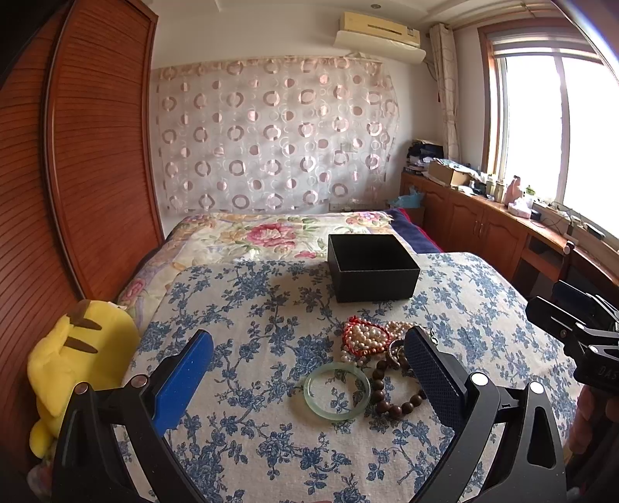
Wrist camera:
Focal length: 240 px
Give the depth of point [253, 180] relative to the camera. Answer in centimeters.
By my estimate, point [253, 180] is 204 cm from the camera.
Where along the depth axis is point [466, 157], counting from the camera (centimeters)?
Along the camera's viewing axis, point [466, 157] is 169 cm out.
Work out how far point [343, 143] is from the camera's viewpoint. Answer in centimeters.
Measured from the camera, point [343, 143] is 199 cm away.
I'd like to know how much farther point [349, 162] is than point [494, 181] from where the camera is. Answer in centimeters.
The additional distance from the camera to point [349, 162], beyond point [494, 181], is 71 cm.
